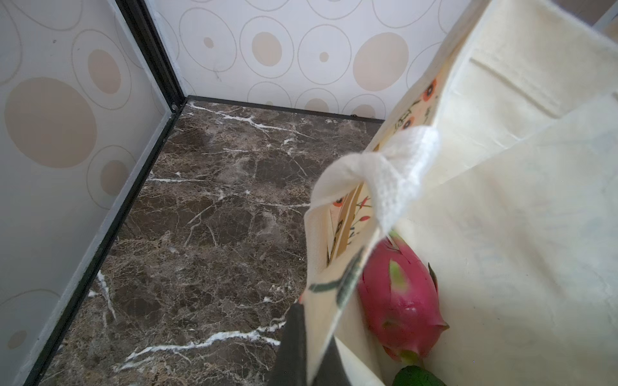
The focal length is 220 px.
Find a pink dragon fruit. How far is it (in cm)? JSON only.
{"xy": [397, 293], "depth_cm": 22.3}
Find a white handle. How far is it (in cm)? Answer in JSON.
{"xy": [397, 167], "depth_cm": 6.7}
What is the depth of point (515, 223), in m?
0.192
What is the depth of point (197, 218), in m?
0.339
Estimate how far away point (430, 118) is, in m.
0.072
